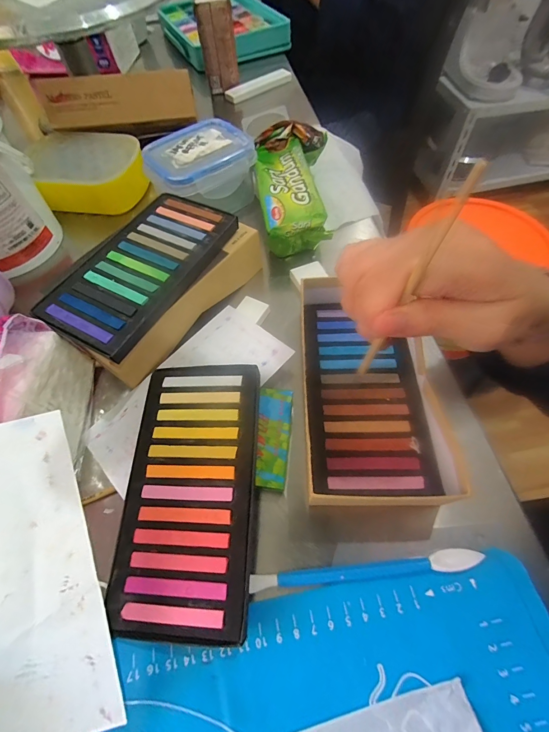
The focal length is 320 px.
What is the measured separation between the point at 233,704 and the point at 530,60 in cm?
184.5

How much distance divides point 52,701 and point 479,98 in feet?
5.574

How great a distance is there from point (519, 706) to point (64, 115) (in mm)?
623

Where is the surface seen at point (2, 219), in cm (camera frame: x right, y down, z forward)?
(-24.7, -13.3, 29.2)

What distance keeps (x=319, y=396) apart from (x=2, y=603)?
20.5cm

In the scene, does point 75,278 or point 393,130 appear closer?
point 75,278

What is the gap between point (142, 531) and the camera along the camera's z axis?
0.641 ft

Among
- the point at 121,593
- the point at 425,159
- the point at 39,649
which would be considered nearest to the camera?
the point at 39,649

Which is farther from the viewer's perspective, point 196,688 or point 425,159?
point 425,159

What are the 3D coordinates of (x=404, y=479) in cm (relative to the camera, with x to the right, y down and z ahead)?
(8.3, 7.3, 20.6)

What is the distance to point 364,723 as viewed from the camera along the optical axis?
16.1cm

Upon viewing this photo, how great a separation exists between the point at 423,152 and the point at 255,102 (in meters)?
1.201

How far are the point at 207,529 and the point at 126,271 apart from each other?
0.638ft

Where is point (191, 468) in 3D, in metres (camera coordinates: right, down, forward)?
(-0.053, 0.065, 0.206)

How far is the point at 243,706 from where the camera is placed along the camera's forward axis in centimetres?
16.7

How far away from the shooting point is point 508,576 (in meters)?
0.188

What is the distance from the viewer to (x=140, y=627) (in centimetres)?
17.5

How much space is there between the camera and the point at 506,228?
1.692 feet

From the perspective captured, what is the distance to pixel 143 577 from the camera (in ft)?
0.609

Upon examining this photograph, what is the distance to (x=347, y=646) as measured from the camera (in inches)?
6.91

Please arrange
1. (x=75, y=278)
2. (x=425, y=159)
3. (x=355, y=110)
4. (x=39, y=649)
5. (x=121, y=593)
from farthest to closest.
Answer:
(x=425, y=159) → (x=355, y=110) → (x=75, y=278) → (x=121, y=593) → (x=39, y=649)

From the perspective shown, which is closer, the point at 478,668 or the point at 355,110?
the point at 478,668

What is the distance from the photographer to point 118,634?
0.174m
